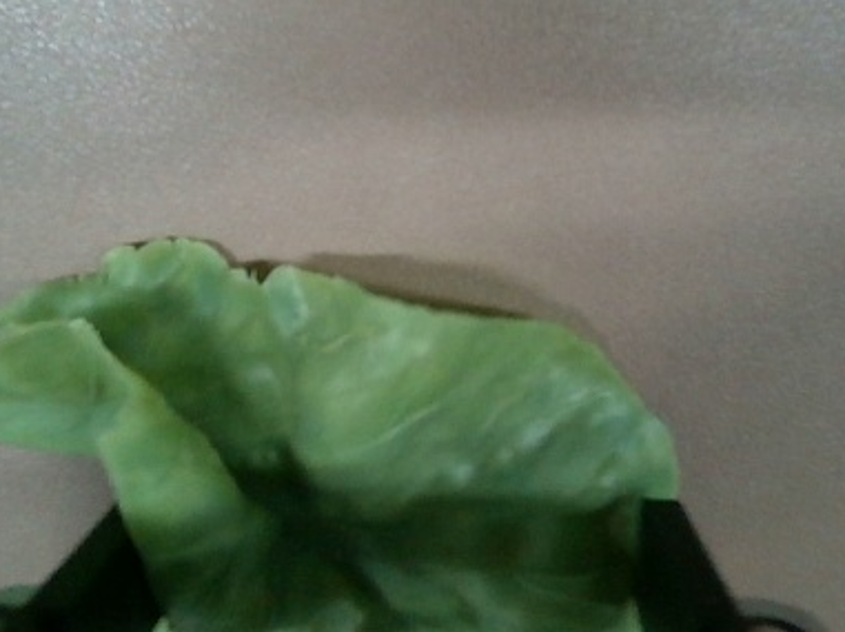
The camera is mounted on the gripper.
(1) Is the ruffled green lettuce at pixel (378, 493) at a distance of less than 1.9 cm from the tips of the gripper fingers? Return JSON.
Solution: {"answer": false}
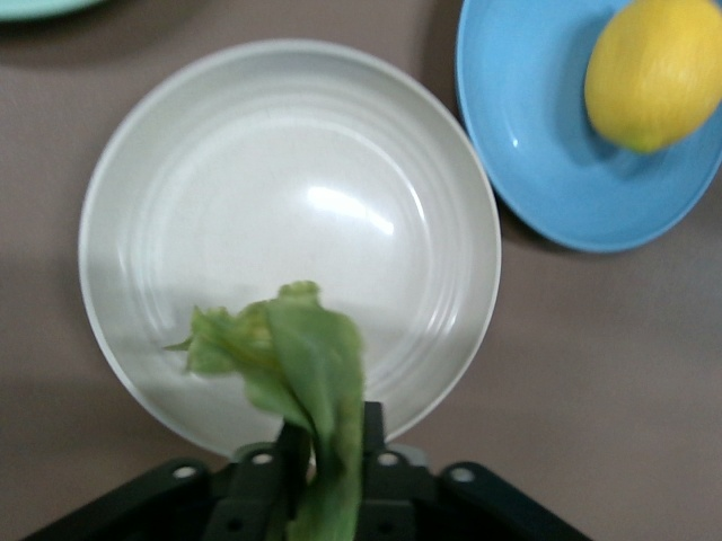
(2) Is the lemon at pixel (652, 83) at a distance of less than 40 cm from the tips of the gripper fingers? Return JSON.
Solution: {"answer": true}
